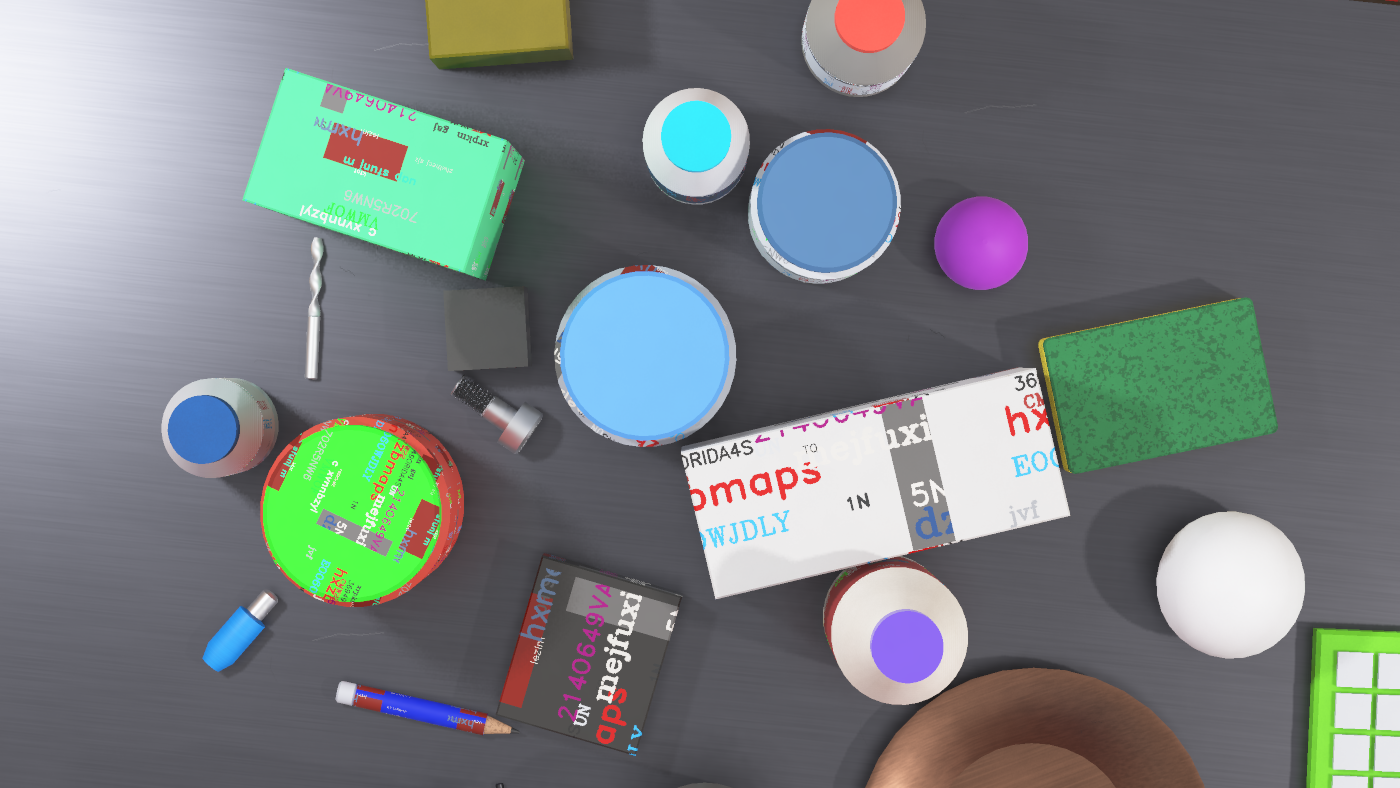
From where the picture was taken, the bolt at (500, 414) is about 1.65 m away.
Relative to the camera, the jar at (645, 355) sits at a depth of 1.56 m.
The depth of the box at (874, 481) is 1.57 m.
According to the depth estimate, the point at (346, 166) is 1.51 m from the camera.
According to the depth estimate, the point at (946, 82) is 1.66 m from the camera.
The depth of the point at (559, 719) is 1.64 m.
